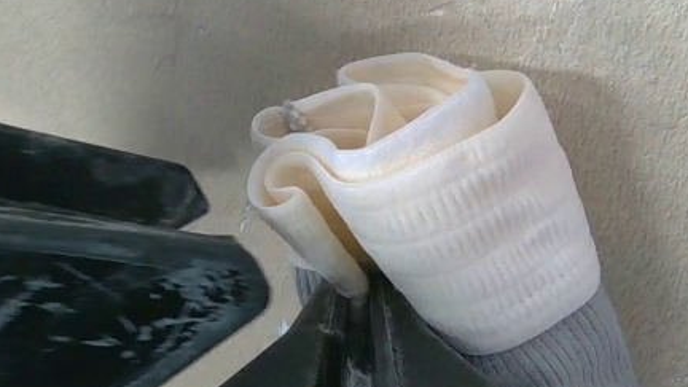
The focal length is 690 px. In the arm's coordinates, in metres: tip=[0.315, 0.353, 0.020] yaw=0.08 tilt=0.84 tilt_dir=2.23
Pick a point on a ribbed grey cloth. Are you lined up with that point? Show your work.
Ribbed grey cloth: pixel (566, 373)
Going straight down, the gripper lands at: (359, 289)
Error right in the image ≈ 0.048 m
Error up in the image ≈ -0.002 m
Image right, in the arm's axes = (cos(yaw), sin(yaw)) = (cos(0.08), sin(0.08)) = (0.997, 0.080)
Image up, in the arm's axes = (-sin(yaw), cos(yaw)) = (-0.080, 0.997)
Move = error right × image right + error up × image up = 0.048 × (0.997, 0.080) + (-0.002) × (-0.080, 0.997) = (0.048, 0.002) m
New position = tip + move = (0.315, 0.353) + (0.048, 0.002) = (0.363, 0.355) m
Distance to move = √(0.048² + 0.002²) = 0.048 m
Lined up (within 0.02 m)? 0.048 ≥ 0.02, so no
